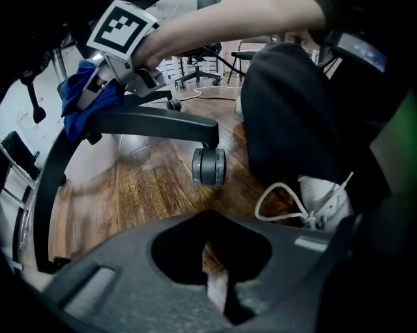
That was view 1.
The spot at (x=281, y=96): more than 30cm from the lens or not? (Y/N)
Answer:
N
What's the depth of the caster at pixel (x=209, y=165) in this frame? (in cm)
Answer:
13.0
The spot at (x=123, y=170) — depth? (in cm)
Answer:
20.3
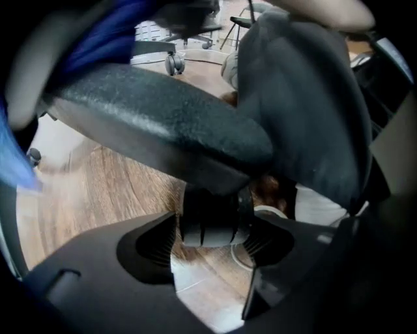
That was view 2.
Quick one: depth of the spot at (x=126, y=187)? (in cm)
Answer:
10.6
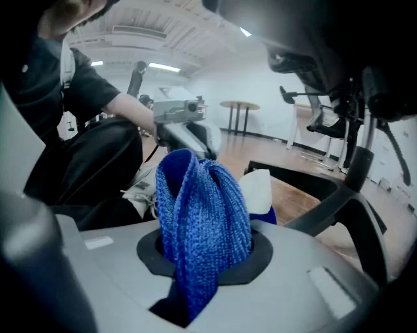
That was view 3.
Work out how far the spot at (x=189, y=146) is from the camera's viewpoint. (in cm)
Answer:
11.7
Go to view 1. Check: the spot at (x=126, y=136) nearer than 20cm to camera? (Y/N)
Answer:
N
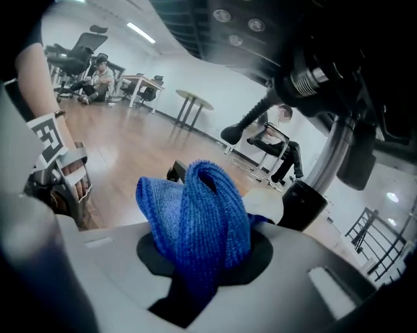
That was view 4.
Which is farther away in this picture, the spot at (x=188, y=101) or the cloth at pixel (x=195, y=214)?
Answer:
spot at (x=188, y=101)
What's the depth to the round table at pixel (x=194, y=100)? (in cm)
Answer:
198.6
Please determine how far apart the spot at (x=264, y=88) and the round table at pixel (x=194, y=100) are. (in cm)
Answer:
188.3
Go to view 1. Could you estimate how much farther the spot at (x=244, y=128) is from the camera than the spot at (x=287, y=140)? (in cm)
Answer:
15.3
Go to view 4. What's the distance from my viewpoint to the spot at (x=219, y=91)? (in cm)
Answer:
226.8
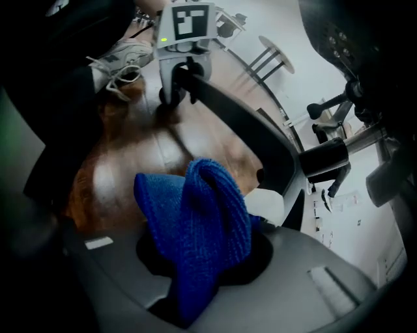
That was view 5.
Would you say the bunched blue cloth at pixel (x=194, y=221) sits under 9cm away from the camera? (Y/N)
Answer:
Y
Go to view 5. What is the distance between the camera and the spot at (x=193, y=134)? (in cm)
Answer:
24.7
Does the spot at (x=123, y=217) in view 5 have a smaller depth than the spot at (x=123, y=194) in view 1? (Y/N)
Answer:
Y
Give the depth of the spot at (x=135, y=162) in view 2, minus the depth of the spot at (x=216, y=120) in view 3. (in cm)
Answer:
-284.3
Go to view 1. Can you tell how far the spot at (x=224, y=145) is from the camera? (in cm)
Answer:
24.2
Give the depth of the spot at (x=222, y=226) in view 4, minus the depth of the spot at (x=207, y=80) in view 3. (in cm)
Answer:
-278.6
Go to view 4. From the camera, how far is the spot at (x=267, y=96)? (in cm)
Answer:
11.1
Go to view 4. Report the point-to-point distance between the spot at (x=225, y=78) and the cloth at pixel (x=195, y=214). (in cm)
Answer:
317.6
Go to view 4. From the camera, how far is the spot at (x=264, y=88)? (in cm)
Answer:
199.9
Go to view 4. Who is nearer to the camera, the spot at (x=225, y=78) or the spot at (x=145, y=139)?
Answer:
spot at (x=145, y=139)
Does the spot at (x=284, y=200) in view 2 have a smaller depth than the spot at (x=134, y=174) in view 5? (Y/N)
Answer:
Y
